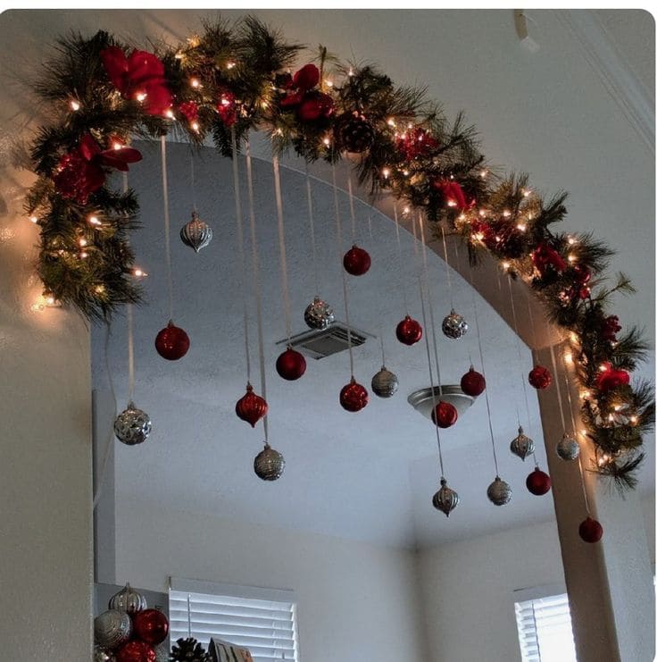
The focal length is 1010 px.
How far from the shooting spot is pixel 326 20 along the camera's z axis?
6.26 ft

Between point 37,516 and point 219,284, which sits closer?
point 37,516

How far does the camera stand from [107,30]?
1.45 meters

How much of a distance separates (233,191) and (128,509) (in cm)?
219

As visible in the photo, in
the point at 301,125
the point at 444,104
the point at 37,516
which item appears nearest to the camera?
the point at 37,516

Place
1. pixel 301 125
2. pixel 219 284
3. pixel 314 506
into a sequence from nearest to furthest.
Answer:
1. pixel 301 125
2. pixel 219 284
3. pixel 314 506

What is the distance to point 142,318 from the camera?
3707 mm

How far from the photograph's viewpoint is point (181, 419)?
4.68 m

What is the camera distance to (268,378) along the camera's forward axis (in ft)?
14.7

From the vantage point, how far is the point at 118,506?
4.62 m

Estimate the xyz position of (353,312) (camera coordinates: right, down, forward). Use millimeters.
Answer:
(98, -72, 3885)

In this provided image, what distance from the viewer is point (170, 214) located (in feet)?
10.1

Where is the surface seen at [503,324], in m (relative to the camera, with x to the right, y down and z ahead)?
(0.71, -0.03, 4.14)

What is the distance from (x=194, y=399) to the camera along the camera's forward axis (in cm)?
466

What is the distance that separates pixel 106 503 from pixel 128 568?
2061mm

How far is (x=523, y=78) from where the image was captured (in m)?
2.60

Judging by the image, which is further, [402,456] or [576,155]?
[402,456]

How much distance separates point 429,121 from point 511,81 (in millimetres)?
731

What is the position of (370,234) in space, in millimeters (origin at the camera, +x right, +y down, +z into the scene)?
(138, -315, 3305)

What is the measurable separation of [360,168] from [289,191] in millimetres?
1106

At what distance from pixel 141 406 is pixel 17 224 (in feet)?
11.1

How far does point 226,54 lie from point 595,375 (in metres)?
1.34

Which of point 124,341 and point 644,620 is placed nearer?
point 644,620
